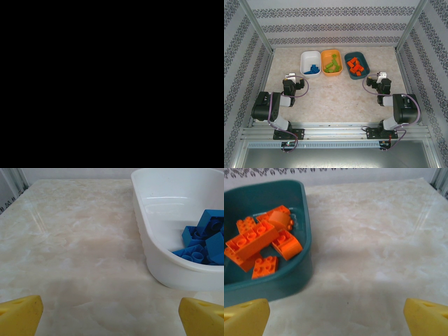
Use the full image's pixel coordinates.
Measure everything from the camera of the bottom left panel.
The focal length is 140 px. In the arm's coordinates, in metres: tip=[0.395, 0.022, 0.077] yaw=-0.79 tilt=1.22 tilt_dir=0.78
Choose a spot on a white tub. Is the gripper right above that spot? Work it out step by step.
White tub: pixel (164, 262)
Spot straight below the gripper: (110, 330)
Error right in the picture ≈ 0.051 m
Error up in the picture ≈ 0.045 m
Picture right, in the arm's axes = (cos(yaw), sin(yaw)) = (cos(-0.79), sin(-0.79)) = (0.704, -0.710)
Picture up, in the arm's axes = (-sin(yaw), cos(yaw)) = (0.710, 0.704)
Move = error right · picture right + error up · picture up = 0.051 · (0.704, -0.710) + 0.045 · (0.710, 0.704) = (0.068, -0.005) m
Goal = tip + move = (0.395, 0.022) + (0.068, -0.005) = (0.463, 0.017) m
Length of the move = √(0.068² + (-0.005)²) = 0.068 m
Lined up (within 0.02 m)? 0.068 ≥ 0.02, so no
